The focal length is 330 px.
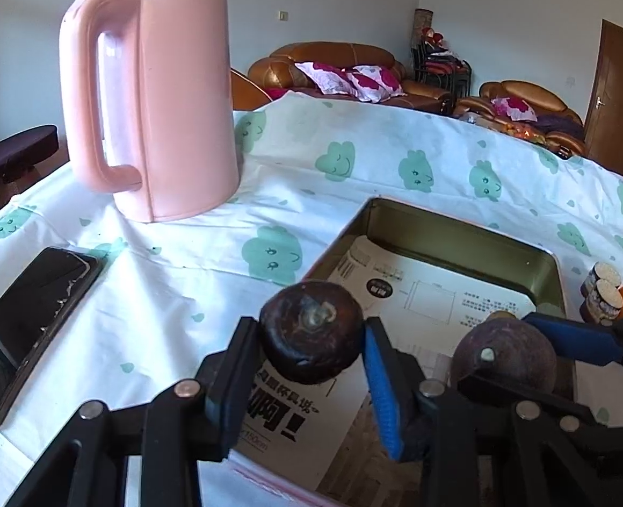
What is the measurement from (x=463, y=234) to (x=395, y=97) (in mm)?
2963

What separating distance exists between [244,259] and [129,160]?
13.4 cm

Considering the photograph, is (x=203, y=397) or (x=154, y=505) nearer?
(x=154, y=505)

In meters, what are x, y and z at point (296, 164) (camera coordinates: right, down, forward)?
(-0.017, -0.102, 0.369)

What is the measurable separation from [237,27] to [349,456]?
2773 millimetres

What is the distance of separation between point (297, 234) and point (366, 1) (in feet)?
12.631

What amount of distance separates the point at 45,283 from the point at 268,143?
0.289 meters

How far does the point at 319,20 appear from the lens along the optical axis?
8.478 ft

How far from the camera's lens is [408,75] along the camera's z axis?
145.23 inches

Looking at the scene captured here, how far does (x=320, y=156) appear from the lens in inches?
14.71

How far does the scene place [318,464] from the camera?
0.127 meters

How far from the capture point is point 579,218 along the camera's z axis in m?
0.333

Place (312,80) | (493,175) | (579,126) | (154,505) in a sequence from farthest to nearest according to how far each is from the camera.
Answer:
(579,126) → (312,80) → (493,175) → (154,505)

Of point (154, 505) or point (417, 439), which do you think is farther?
point (417, 439)

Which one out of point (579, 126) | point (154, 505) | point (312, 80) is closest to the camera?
point (154, 505)

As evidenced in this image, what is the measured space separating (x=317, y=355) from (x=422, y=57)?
173.27 inches

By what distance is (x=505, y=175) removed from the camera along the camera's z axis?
363mm

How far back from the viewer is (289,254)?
24.2 centimetres

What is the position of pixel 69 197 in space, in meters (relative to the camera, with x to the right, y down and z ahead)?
(-0.249, -0.056, 0.266)

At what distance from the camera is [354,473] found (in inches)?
4.89

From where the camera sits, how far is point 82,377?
0.145m

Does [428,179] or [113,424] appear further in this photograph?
[428,179]

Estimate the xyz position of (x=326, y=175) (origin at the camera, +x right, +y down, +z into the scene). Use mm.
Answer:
(17, -85, 353)
